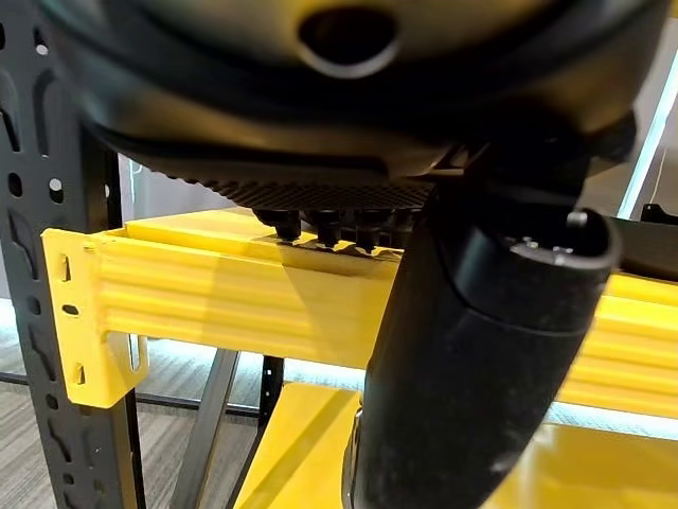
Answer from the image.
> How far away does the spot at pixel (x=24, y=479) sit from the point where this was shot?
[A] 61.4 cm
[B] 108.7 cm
A
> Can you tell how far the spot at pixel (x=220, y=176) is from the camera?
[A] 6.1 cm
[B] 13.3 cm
A
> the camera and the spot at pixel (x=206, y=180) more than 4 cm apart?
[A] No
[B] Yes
B
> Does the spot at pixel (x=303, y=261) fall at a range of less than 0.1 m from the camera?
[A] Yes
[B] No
B
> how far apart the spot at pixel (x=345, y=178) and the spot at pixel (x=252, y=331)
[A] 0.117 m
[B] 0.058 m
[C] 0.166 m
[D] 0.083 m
A
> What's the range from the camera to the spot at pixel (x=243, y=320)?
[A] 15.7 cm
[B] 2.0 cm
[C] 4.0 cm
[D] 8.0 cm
A
